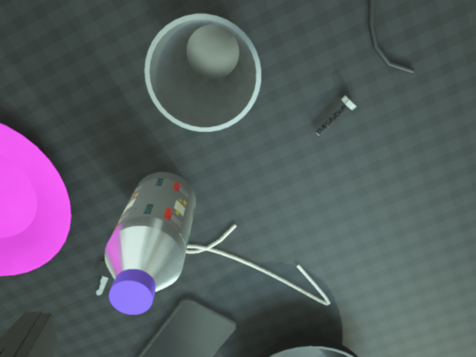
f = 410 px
Only counting the approach direction, the cup at x=202, y=72 is forward of the fingertip plane by 30.3 cm.
The arm brings its fingertips to the phone at x=191, y=332 by translating the gripper 6.4 cm left, 29.8 cm down and 30.0 cm forward.
The lateral move that lines the hand up with the cup at x=202, y=72 is 4.1 cm left.
The camera depth at the bolt at x=336, y=114 is 37.2 cm.
The left/right gap between the gripper fingers and the bottle at x=149, y=241 measures 7.6 cm left.
Only counting the approach direction, the bottle at x=149, y=241 is forward of the fingertip plane by 19.7 cm.
Along the gripper's pointing direction, the key at x=105, y=275 lies ahead of the fingertips by 30.5 cm.
